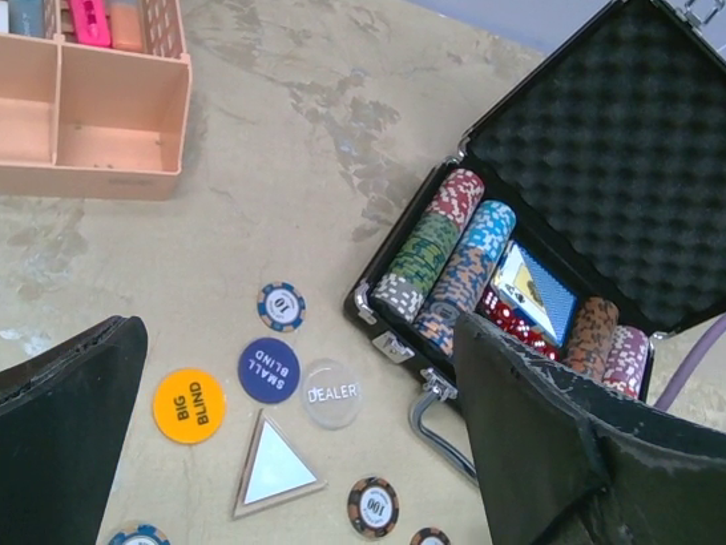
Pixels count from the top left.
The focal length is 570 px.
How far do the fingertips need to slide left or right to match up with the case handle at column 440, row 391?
0.097m right
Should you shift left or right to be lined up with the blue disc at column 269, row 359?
Left
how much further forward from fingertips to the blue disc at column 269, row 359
0.132m
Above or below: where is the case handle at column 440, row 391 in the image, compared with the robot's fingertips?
Below
